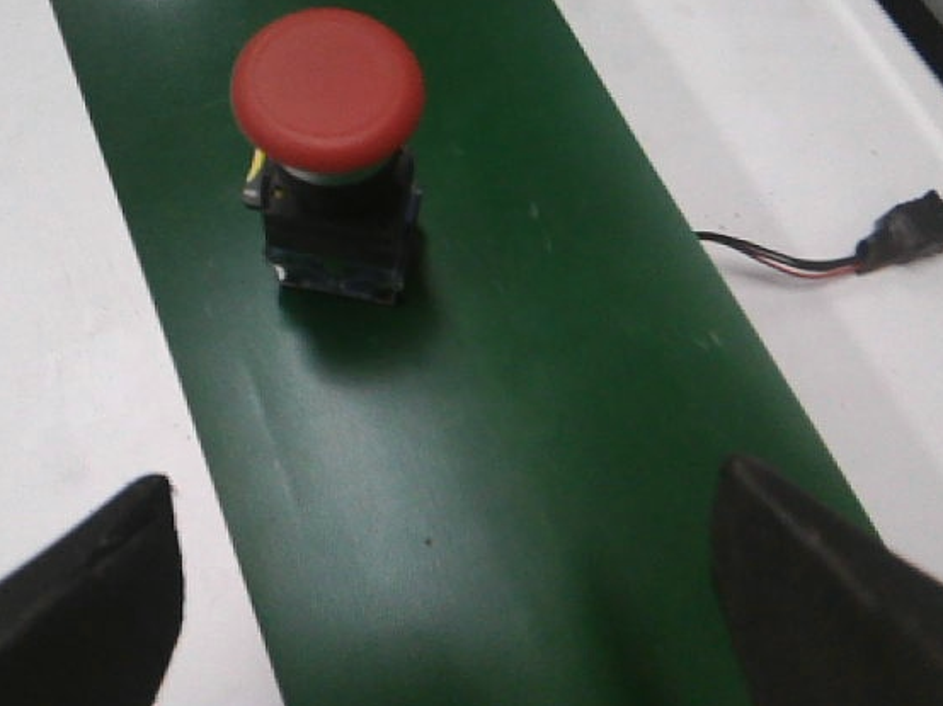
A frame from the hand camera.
jaws-to-red button located at <327, 118> translation: Left 1.0 inches; up 1.9 inches; forward 2.3 inches
L/R offset from the gripper to the black connector located at <908, 228>: Right 6.7 inches
the black connector located at <908, 228> distance along gripper axis: 8.2 inches
